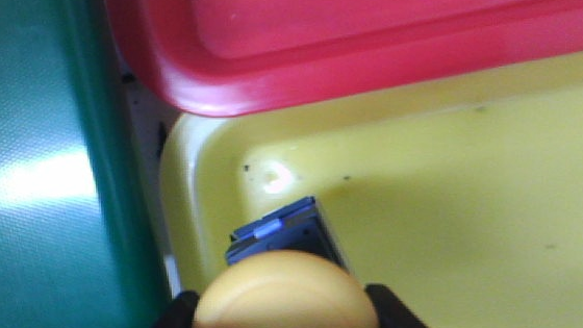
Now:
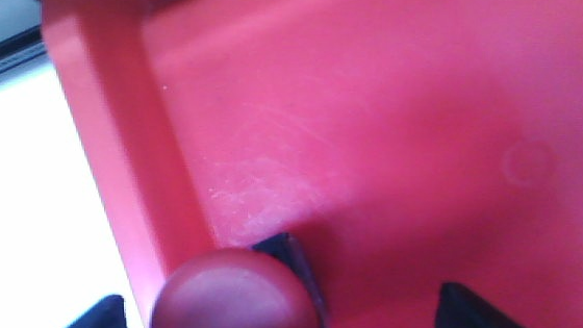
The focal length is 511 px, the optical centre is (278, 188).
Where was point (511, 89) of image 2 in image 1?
out of view
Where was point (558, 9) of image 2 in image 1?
out of view
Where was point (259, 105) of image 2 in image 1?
out of view
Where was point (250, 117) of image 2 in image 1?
out of view
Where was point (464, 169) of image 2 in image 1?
out of view
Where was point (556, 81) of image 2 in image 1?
out of view
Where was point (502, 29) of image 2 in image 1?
out of view
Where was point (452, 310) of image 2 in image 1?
on the gripper
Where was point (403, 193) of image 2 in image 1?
out of view
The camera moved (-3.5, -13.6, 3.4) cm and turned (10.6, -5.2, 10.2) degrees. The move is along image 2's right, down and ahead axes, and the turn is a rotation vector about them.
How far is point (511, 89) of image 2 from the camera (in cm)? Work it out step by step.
Same point in image 1: out of view, so can't triangulate
Depth by eye ≈ 17.7 cm
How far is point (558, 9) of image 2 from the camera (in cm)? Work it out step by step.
Same point in image 1: out of view, so can't triangulate
Depth by eye ≈ 17.5 cm
